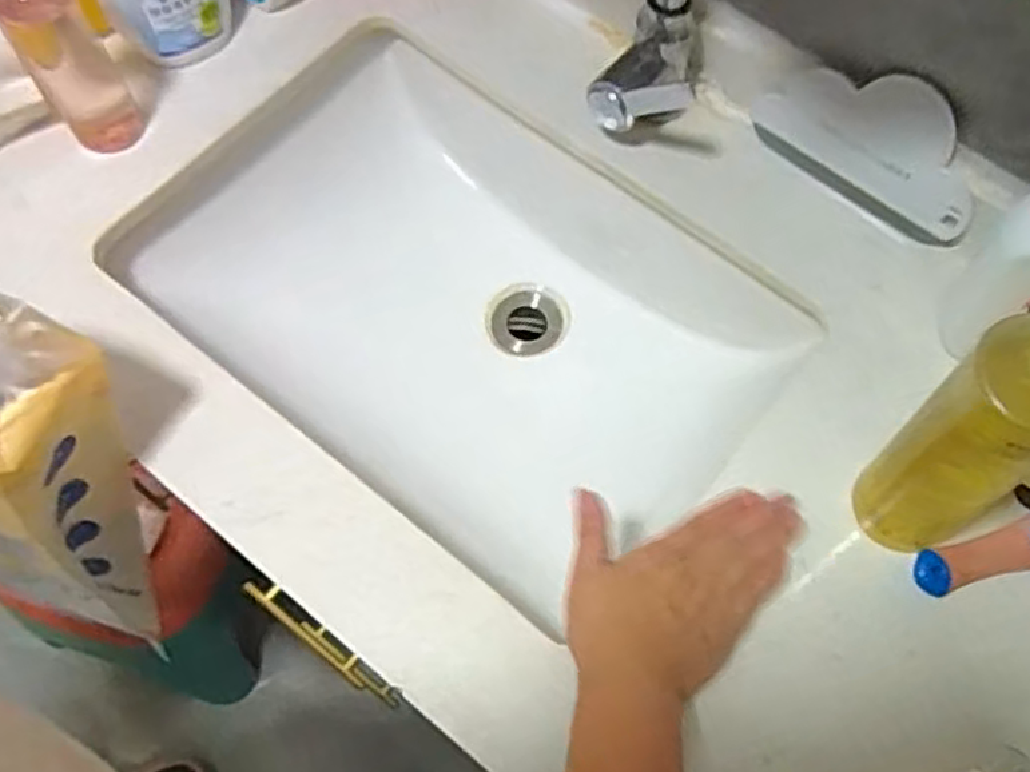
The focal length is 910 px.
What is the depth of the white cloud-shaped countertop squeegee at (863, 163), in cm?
61.7
